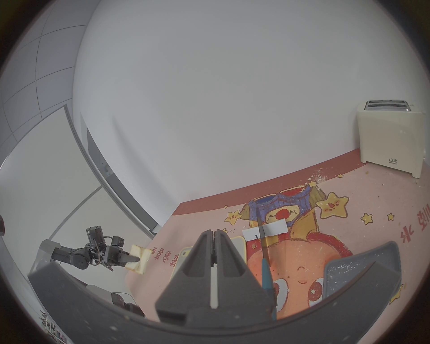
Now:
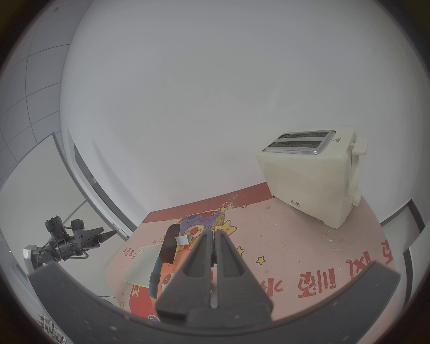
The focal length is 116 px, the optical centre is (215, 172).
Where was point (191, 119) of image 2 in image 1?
[276, 72]
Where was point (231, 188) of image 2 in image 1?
[311, 162]
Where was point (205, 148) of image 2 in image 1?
[291, 108]
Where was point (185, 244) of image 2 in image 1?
[282, 232]
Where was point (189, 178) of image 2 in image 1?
[259, 149]
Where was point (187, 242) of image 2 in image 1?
[285, 230]
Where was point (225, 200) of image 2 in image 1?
[309, 174]
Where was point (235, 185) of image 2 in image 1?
[315, 158]
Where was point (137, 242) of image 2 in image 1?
[174, 241]
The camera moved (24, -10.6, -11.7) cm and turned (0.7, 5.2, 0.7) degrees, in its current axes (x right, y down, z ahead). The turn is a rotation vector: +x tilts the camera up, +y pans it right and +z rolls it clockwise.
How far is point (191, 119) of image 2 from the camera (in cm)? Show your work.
In image 1: (276, 72)
Lens distortion: too large to triangulate
Depth by eye ≈ 38.6 cm
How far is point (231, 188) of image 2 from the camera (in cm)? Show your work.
In image 1: (311, 162)
Lens distortion: too large to triangulate
Depth by eye ≈ 48.9 cm
